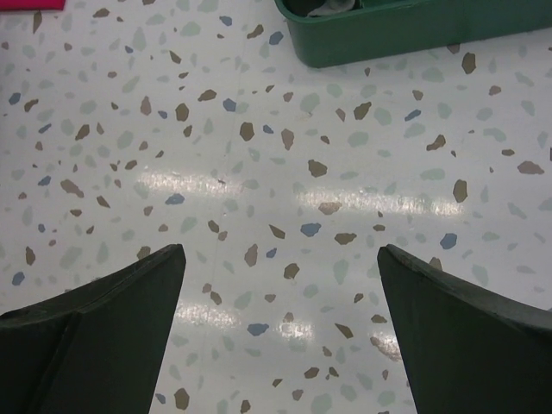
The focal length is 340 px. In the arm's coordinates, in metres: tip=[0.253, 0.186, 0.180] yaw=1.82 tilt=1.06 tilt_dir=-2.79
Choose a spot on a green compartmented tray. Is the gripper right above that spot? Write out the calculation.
Green compartmented tray: pixel (382, 28)
Spot straight below the gripper: (311, 263)
Error right in the picture ≈ 0.064 m
Error up in the picture ≈ 0.183 m
Picture right, in the arm's axes = (cos(yaw), sin(yaw)) = (cos(1.82), sin(1.82)) = (-0.247, 0.969)
Picture up, in the arm's axes = (-sin(yaw), cos(yaw)) = (-0.969, -0.247)
Move = error right · picture right + error up · picture up = 0.064 · (-0.247, 0.969) + 0.183 · (-0.969, -0.247) = (-0.193, 0.017) m
Target = tip + move = (0.253, 0.186) + (-0.193, 0.017) = (0.060, 0.203) m
Length of the move = √((-0.193)² + 0.017²) = 0.194 m
Lined up (within 0.02 m)? 0.194 ≥ 0.02, so no
